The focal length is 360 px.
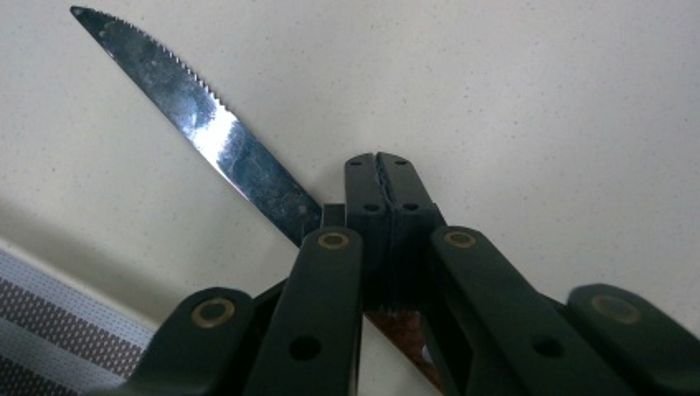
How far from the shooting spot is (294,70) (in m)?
0.110

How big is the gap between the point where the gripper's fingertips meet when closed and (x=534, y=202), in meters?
0.048

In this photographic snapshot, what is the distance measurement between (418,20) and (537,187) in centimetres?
6.4

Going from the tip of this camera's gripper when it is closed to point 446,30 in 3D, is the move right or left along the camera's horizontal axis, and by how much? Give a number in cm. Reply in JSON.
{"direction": "right", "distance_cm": 2.0}

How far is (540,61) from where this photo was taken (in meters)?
0.111

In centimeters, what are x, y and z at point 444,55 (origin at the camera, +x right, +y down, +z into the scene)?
(2.9, -4.4, 11.1)

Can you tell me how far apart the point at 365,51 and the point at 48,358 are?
0.143m

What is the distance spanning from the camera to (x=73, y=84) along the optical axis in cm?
10.8

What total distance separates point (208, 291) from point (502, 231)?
8.9 centimetres

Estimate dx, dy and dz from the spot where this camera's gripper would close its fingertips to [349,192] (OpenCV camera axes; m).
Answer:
(-0.010, -0.003, -0.025)

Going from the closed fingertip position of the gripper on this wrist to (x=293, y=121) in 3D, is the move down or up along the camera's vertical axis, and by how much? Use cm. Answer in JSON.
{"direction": "up", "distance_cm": 2.6}

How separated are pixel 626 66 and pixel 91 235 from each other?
0.175 metres

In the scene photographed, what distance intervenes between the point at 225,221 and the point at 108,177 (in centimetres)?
3.8

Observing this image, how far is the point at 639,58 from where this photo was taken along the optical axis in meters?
0.112

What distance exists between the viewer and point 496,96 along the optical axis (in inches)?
4.39

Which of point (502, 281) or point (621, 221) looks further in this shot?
point (621, 221)

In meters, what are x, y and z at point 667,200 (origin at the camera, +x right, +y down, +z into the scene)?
(0.101, 0.001, 0.113)

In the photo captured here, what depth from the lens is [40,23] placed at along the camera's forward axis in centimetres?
10.7

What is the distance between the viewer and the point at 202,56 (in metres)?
0.109

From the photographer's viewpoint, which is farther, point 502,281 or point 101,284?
point 101,284

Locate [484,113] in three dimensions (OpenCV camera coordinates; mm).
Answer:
(42, -27, 112)

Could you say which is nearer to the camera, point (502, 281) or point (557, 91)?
point (502, 281)

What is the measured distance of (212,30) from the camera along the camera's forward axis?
0.109 m

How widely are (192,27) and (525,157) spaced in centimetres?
11.1

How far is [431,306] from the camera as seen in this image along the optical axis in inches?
3.16
